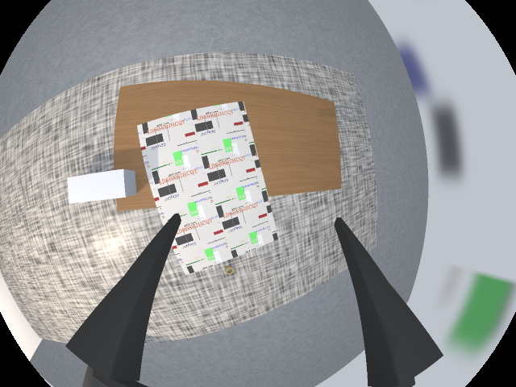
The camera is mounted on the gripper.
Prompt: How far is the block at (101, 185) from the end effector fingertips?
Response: About 24.5 centimeters.

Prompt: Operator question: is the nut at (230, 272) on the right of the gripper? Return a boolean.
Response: False

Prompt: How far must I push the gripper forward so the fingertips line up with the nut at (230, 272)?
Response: About 9.4 centimeters.

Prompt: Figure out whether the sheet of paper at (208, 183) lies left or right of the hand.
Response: Left.

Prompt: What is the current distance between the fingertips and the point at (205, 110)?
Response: About 26.9 centimeters.

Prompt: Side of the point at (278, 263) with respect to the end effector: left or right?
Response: Right.

